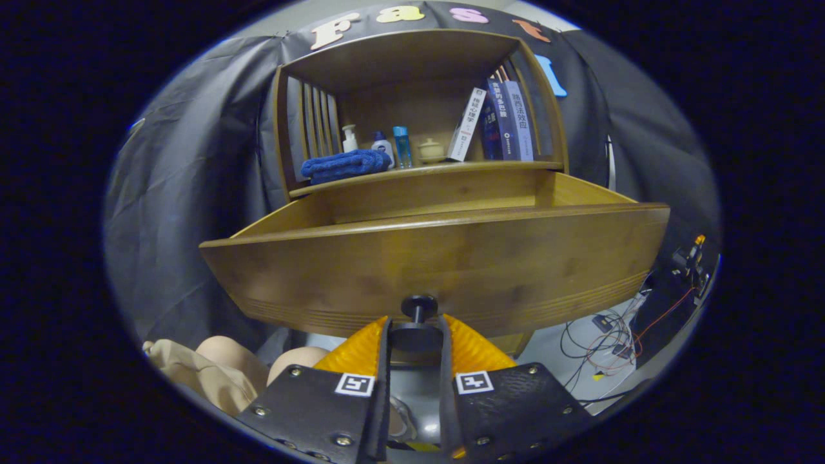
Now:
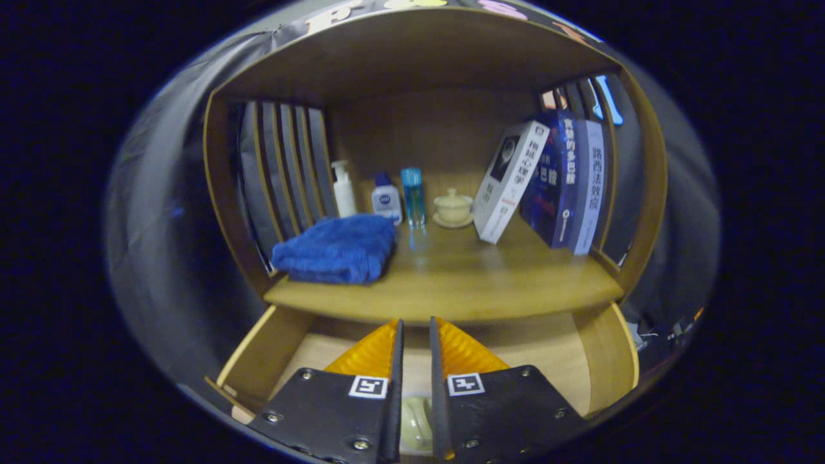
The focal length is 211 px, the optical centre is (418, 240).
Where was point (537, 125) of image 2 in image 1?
[477, 89]
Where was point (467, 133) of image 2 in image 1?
[438, 106]
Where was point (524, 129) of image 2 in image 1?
[470, 93]
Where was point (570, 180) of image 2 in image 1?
[503, 115]
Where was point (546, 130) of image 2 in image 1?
[484, 91]
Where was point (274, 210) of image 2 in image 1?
[306, 143]
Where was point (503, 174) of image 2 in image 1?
[461, 121]
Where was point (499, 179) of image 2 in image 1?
[459, 126]
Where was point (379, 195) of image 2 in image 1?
[377, 146]
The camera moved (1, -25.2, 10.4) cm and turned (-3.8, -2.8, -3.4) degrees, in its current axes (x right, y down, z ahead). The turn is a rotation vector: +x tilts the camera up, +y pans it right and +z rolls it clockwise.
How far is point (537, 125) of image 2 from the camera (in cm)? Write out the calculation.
In image 1: (477, 89)
Lens distortion: too large to triangulate
Depth by eye ≈ 24.3 cm
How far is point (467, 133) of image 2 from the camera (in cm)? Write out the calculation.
In image 1: (438, 106)
Lens distortion: too large to triangulate
Depth by eye ≈ 41.3 cm
